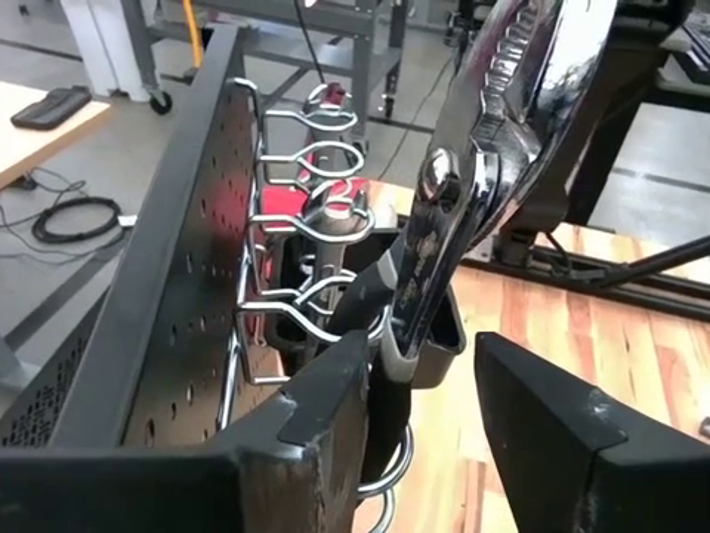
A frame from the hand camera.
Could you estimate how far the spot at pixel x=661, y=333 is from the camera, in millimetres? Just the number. 701
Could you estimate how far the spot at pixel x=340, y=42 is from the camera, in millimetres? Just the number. 2344
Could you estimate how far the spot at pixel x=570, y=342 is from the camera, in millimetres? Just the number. 677
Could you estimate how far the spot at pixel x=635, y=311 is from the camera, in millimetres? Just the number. 733
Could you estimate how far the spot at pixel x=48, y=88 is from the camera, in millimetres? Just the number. 2921
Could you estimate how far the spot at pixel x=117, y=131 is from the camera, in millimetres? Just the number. 2678
